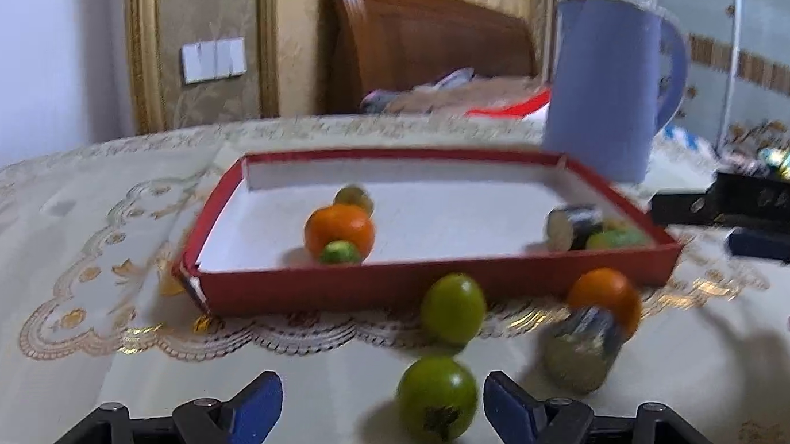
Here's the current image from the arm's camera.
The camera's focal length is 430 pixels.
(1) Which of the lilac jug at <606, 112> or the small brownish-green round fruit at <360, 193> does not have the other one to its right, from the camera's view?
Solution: the lilac jug
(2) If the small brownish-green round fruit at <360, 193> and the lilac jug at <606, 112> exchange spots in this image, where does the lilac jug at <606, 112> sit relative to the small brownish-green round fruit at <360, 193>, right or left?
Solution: left
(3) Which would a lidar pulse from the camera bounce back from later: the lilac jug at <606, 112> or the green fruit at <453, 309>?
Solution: the lilac jug
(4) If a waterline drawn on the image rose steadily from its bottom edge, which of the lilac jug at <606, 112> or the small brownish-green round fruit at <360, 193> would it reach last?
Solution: the lilac jug
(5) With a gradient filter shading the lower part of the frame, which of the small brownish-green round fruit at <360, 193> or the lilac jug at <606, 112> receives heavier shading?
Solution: the small brownish-green round fruit
